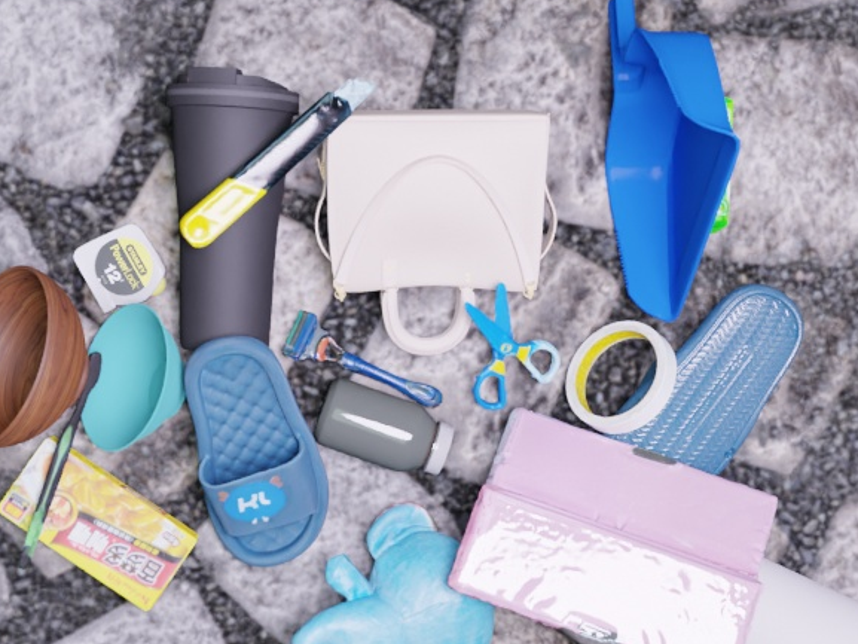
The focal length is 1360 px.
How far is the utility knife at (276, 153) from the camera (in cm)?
103.6
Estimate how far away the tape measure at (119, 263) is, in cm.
112.9
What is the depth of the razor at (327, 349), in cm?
114.5
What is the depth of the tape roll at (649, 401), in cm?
112.4
